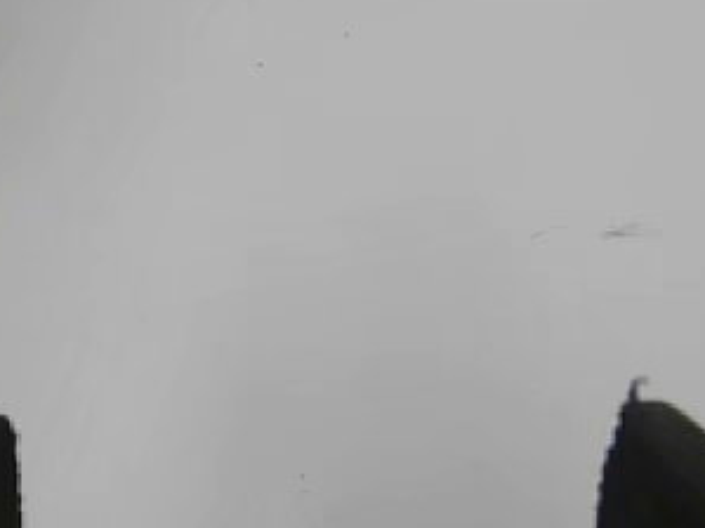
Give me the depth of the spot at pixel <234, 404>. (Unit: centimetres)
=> 31 centimetres.
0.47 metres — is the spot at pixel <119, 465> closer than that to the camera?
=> Yes.
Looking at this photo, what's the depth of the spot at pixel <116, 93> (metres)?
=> 0.37 metres.
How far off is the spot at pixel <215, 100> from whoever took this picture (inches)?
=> 14 inches.
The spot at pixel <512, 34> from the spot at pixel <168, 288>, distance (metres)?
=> 0.14 metres.
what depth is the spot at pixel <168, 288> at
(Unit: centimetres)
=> 33 centimetres.
